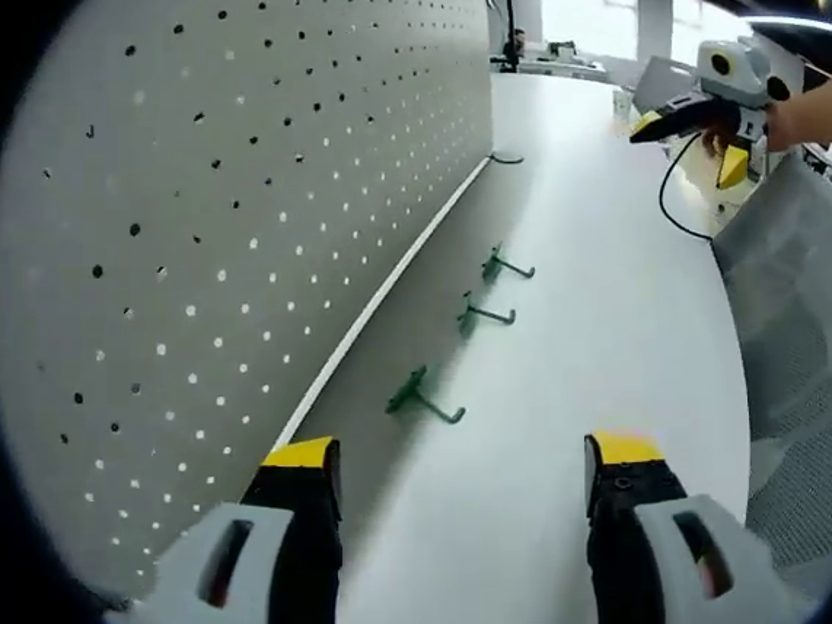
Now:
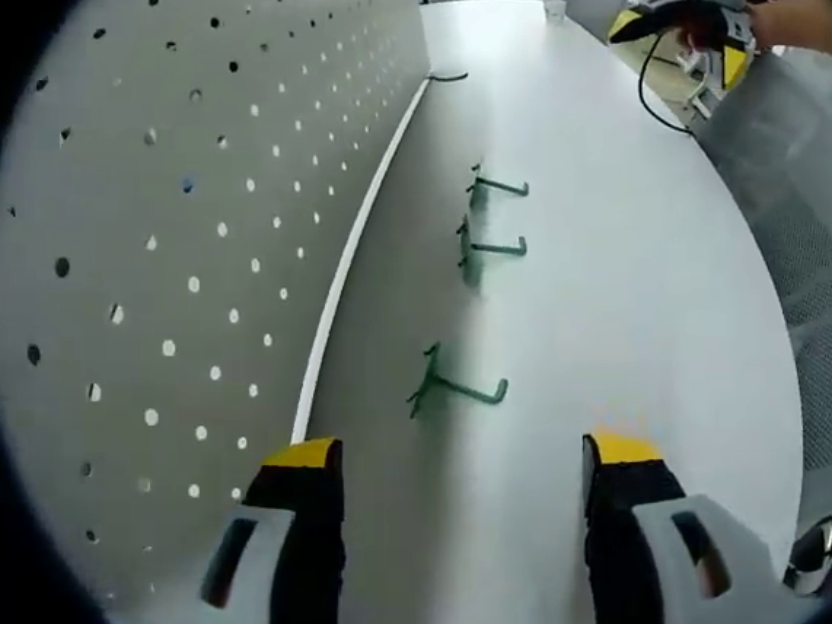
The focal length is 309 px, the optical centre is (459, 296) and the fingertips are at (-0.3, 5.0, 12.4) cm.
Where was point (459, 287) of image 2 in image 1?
[453, 336]
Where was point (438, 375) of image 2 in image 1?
[417, 390]
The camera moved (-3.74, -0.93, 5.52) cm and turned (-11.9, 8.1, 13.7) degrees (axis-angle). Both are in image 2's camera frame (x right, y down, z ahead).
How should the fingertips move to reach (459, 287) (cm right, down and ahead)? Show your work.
Match in image 1: (453, 336)
Lens distortion: small
Without the rotation = (453, 336) rotated by (11.9, -8.1, -13.7) degrees = (411, 278)
Shift in x = 411 − 459 = -48 px
Pixels from centre = 411 − 459 = -48 px
Depth = (focal length × move right − pixels from centre × move ahead) ÷ shift = (309 × (-3.74) − (-48) × 5.52) ÷ (-48) = (-1155.66 − (-264.96)) ÷ (-48) = -890.7 ÷ (-48) = 18.6 cm
Right of the camera = (x − centre x) × depth ÷ focal length = (459 − 459) × 18.6 ÷ 309 = 0.0 cm
Down from the camera = (y − centre y) × depth ÷ focal length = (287 − 296) × 18.6 ÷ 309 = -0.5 cm
Offset = (right, down, depth) − fingertips = (0.0, -0.5, 18.6) − (-0.3, 5.0, 12.4) = (0.3, -5.5, 6.2) cm
Is that point where the fingertips would close? no
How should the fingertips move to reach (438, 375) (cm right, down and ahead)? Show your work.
Match in image 1: (417, 390)
Lens distortion: small
Without the rotation = (417, 390) rotated by (11.9, -8.1, -13.7) degrees = (390, 337)
Shift in x = 390 − 438 = -48 px
Pixels from centre = 390 − 459 = -69 px
Depth = (focal length × move right − pixels from centre × move ahead) ÷ shift = (309 × (-3.74) − (-69) × 5.52) ÷ (-48) = (-1155.66 − (-380.88)) ÷ (-48) = -774.78 ÷ (-48) = 16.1 cm
Right of the camera ≈ -1.1 cm
Down from the camera ≈ 4.3 cm
Offset = (right, down, depth) − fingertips = (-1.1, 4.3, 16.1) − (-0.3, 5.0, 12.4) = (-0.8, -0.7, 3.7) cm
Is that point where the fingertips would close? no
